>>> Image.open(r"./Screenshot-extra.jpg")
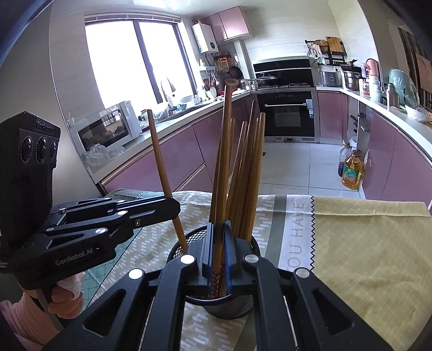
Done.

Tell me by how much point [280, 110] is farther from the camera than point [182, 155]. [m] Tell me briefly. The range offset of point [280, 110] beyond point [182, 155] is 0.89 m.
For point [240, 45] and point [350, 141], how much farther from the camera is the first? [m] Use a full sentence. In this image, point [240, 45] is behind point [350, 141] by roughly 0.62 m.
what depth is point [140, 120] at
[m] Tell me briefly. Point [140, 120] has a depth from the camera of 1.35 m.
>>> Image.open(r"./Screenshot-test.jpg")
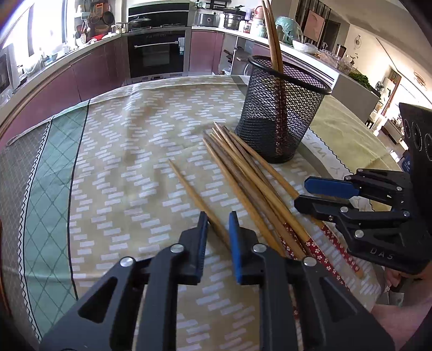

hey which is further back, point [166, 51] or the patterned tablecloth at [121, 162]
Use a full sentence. Of point [166, 51] and the patterned tablecloth at [121, 162], the more remote from the camera is point [166, 51].
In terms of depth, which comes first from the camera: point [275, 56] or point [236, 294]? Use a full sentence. Measured from the camera, the closer of point [275, 56] and point [236, 294] is point [236, 294].
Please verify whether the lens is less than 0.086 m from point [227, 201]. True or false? false
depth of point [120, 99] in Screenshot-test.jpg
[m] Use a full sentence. The range from the camera to point [120, 99] in Screenshot-test.jpg is 0.21 m.
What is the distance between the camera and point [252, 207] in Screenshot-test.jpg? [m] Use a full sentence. As far as I can tell, point [252, 207] in Screenshot-test.jpg is 0.14 m from the camera.
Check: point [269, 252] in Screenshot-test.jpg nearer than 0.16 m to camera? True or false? true
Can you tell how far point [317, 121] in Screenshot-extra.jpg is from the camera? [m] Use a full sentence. The distance from the camera to point [317, 121] in Screenshot-extra.jpg is 1.75 m.
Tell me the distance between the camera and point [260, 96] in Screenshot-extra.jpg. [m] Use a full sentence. As far as I can tell, point [260, 96] in Screenshot-extra.jpg is 1.93 m from the camera.
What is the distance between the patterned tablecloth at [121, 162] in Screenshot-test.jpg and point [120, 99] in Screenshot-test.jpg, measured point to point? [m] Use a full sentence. Going straight from the patterned tablecloth at [121, 162] in Screenshot-test.jpg to point [120, 99] in Screenshot-test.jpg covers 0.13 m.
